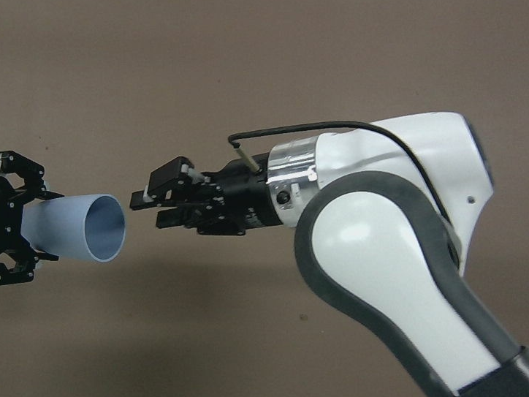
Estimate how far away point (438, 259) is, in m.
0.307
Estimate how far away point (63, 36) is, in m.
0.879
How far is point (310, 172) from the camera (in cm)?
44.1
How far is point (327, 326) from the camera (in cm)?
83.7
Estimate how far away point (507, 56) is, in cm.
87.9
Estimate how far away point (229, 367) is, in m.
0.830
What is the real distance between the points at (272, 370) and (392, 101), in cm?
50.7
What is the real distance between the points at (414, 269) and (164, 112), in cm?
63.7
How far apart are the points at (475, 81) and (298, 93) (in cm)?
31.3
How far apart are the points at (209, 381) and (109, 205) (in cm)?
38.7
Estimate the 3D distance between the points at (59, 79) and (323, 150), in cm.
59.2
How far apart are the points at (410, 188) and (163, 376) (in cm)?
61.6
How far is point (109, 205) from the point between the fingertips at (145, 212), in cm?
4.5
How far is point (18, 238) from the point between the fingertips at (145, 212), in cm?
14.3
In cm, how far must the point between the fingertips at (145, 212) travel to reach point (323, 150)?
23.9
